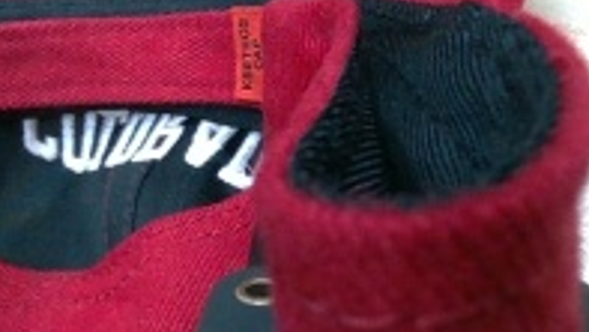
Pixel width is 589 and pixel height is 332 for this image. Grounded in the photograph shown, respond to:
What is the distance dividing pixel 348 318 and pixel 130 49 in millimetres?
111

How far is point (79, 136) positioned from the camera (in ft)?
0.502

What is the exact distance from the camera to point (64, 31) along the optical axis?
0.465ft

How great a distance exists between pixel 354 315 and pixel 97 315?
0.094 meters

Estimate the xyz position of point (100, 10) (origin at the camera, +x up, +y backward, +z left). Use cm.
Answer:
(3.4, -14.2, 4.2)

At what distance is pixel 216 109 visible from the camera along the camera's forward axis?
145 mm

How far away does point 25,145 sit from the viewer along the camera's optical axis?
15.5cm

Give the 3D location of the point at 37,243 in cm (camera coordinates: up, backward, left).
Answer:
(-1.7, -14.7, 5.7)

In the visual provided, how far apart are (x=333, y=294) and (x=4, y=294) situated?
12.0 cm

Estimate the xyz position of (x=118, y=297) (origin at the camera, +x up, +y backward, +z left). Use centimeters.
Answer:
(-2.5, -12.7, 3.4)

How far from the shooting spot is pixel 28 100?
5.76 inches

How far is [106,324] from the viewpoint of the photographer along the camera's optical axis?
0.123m

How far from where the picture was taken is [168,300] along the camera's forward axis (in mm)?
119

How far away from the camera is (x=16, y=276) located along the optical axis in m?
0.145

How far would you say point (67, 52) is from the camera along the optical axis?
0.471 feet
